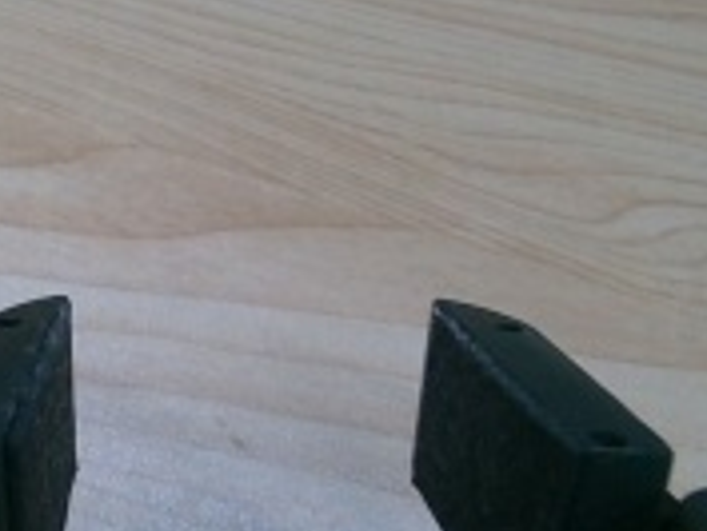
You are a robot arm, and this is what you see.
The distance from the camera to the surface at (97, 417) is 13 cm.
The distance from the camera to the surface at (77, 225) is 15 cm.
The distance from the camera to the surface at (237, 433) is 13 cm.
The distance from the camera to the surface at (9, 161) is 16 cm.
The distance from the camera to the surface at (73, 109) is 17 cm.
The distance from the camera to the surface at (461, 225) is 17 cm.
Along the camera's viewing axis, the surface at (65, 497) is 11 cm out.
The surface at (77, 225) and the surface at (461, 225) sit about 7 cm from each other.
